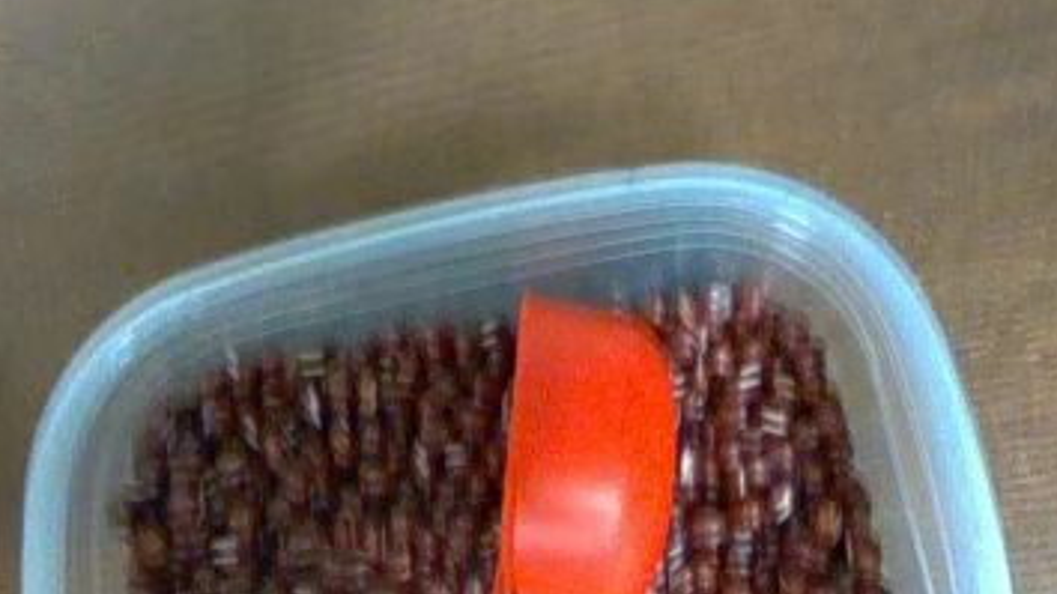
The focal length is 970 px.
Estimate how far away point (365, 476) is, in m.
0.186
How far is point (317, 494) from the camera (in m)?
0.184
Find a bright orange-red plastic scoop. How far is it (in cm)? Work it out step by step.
Position in the image: (592, 398)
Edge pixels: (508, 461), (672, 476)
Span in pixels = √((672 − 508)² + (476 − 461)²) = 165 px
True span ≈ 2.7 cm
Distance from the camera = focal length × true span / span in pixels = 970 × 2.7 / 165 = 15.9 cm
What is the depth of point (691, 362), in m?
0.190
